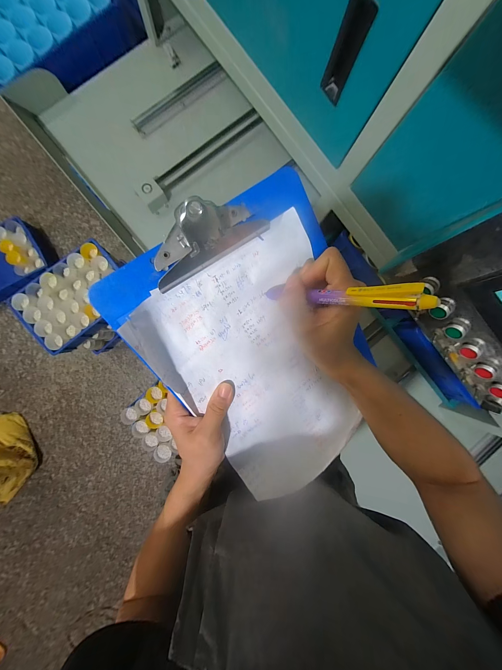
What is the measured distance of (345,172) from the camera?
46.4cm

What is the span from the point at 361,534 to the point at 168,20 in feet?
4.346

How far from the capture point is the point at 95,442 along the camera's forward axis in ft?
4.138

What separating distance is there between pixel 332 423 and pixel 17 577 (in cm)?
217.9

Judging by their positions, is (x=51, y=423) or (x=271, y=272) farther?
(x=51, y=423)

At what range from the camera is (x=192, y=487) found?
268 mm

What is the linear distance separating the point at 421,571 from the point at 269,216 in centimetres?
33.1

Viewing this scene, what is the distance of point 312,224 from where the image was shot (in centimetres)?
24.4

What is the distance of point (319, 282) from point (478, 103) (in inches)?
11.76

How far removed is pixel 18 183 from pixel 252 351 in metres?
1.854

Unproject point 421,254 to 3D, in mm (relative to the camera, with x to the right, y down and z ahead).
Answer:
(278, -130, 383)

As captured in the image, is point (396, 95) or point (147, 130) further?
point (147, 130)

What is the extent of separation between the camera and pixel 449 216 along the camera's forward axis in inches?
14.40

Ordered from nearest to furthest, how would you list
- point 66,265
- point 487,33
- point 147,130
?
point 487,33, point 147,130, point 66,265

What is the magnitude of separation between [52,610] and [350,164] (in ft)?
8.387

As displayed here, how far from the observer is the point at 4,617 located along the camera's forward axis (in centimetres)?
138.0

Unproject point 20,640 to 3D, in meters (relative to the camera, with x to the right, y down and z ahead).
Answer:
(-1.347, 1.784, 1.378)

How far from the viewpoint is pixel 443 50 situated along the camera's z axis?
0.259 metres

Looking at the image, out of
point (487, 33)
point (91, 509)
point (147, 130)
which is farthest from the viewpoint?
point (91, 509)

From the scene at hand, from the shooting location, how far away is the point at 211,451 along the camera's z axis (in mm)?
244

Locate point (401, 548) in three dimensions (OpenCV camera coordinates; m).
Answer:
(0.129, 0.183, 0.202)

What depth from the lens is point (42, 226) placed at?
1.257 m

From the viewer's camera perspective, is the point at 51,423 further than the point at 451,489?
Yes
